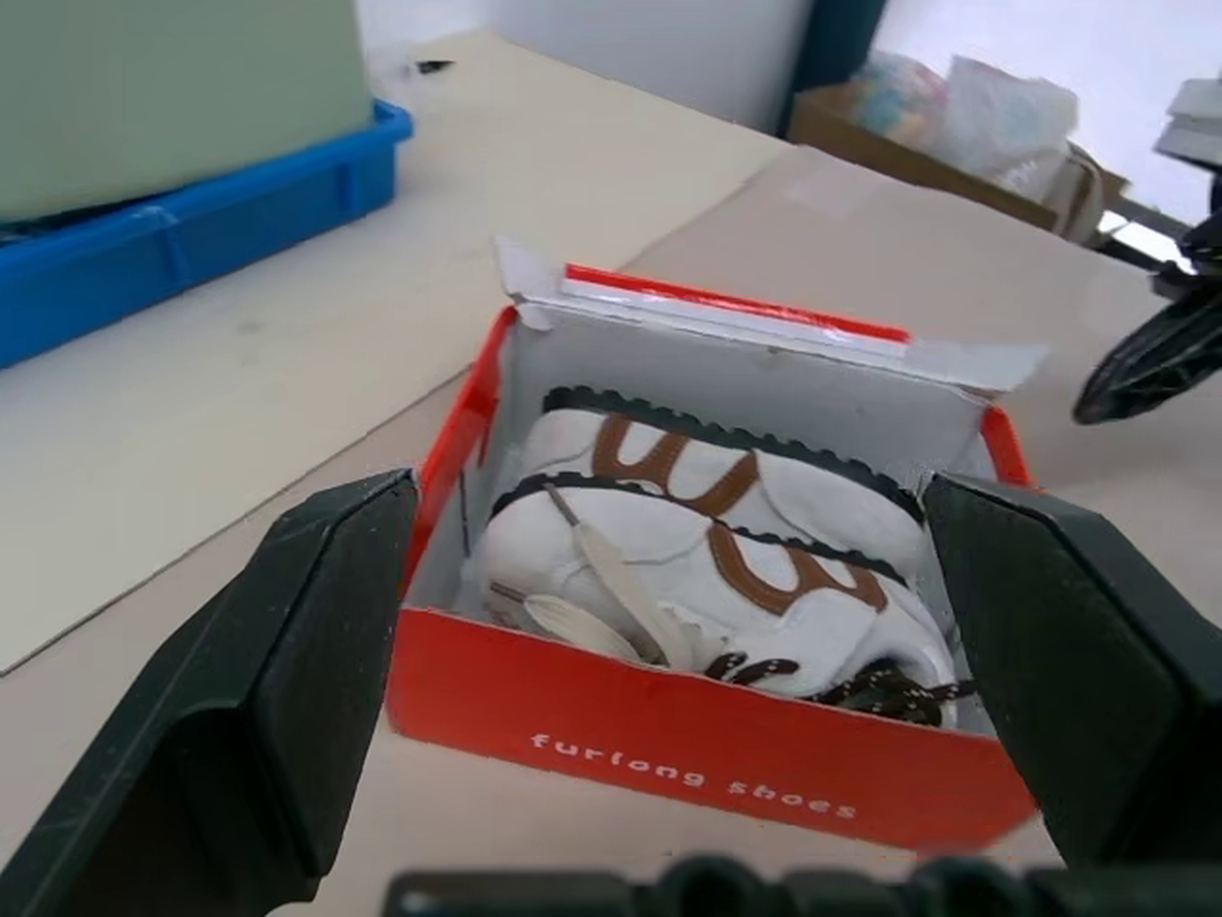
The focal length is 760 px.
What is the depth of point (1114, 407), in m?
0.32
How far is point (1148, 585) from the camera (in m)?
0.07
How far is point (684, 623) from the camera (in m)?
0.23
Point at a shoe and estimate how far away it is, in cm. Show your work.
Position in the image: (634, 577)
Edge pixels: (486, 530), (954, 673)
Size in the image = √((954 − 486)² + (673 − 530)²) = 489 px
Actual size ≈ 15.4 cm
Distance = focal length × actual size / size in the image = 760 × 15.4 / 489 = 23.9 cm
